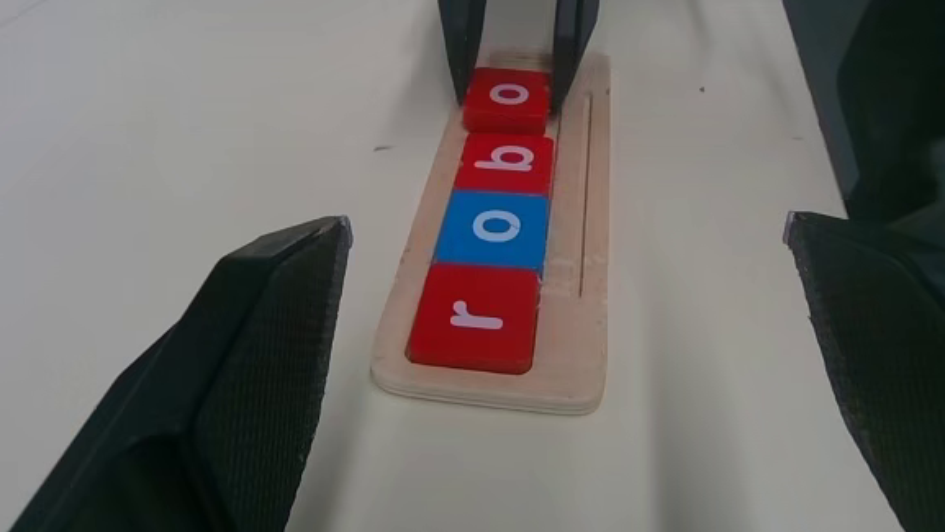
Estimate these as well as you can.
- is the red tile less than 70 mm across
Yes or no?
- Yes
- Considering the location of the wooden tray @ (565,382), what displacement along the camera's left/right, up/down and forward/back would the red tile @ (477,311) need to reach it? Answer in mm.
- Right: 23 mm, down: 17 mm, back: 6 mm
